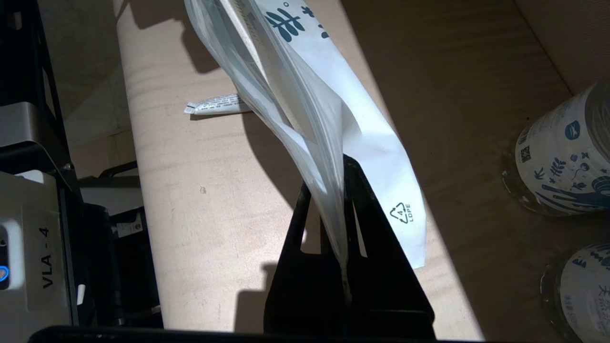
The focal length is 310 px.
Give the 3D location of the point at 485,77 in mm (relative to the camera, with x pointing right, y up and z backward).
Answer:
(149, 79, -256)

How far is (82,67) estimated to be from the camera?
46.14 inches

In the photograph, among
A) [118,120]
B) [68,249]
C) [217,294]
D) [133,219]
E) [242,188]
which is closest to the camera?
[217,294]

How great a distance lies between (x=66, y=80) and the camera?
115.8 centimetres

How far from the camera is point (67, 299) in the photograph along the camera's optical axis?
12.25 inches

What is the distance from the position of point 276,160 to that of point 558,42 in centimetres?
25.1

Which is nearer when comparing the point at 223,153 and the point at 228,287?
the point at 228,287

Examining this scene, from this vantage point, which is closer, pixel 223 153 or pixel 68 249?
pixel 223 153

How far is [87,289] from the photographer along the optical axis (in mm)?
333

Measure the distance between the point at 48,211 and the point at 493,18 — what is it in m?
0.480

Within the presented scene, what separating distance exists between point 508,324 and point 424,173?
0.114 m

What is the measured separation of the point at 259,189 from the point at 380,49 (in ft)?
0.516

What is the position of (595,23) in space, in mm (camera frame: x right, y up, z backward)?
(210, 109, -223)

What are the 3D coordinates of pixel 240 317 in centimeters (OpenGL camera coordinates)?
(-4.5, -9.8, -20.5)

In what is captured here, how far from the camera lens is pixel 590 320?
0.547 ft

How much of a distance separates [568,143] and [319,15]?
21.0cm

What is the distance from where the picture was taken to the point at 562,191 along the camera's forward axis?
0.182 m

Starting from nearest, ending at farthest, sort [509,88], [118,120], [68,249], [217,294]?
1. [217,294]
2. [509,88]
3. [68,249]
4. [118,120]

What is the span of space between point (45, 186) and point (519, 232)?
0.453m

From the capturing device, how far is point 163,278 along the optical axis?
0.712 feet

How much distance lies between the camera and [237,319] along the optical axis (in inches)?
8.06

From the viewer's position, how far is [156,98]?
0.252 metres

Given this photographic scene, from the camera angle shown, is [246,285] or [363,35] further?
[363,35]
